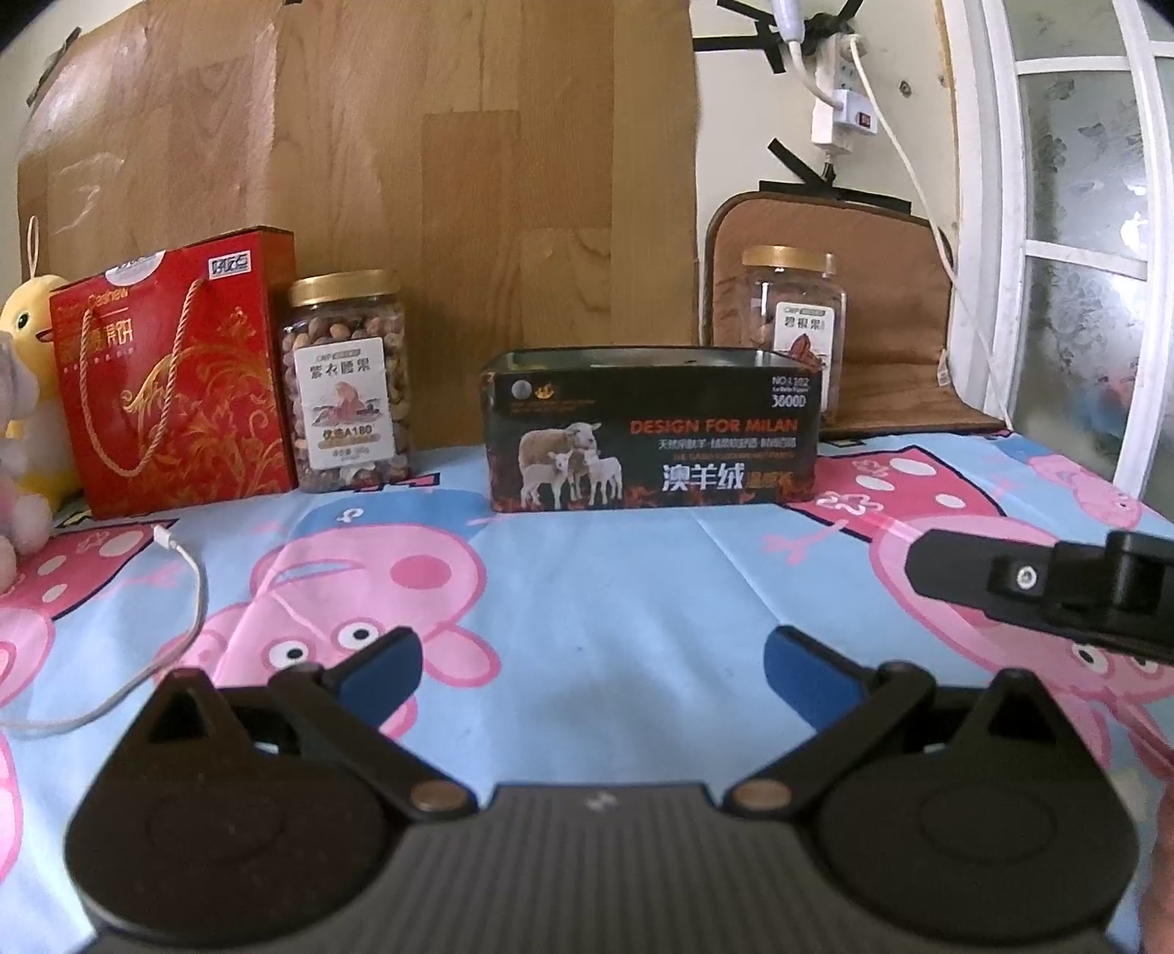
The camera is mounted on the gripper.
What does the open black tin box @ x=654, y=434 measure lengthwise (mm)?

195 mm

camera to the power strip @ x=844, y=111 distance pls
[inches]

15.8 in

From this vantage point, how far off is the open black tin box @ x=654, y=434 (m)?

0.303 m

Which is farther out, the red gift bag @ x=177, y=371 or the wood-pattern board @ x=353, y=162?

The wood-pattern board

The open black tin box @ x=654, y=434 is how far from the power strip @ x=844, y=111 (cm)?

42.5 cm

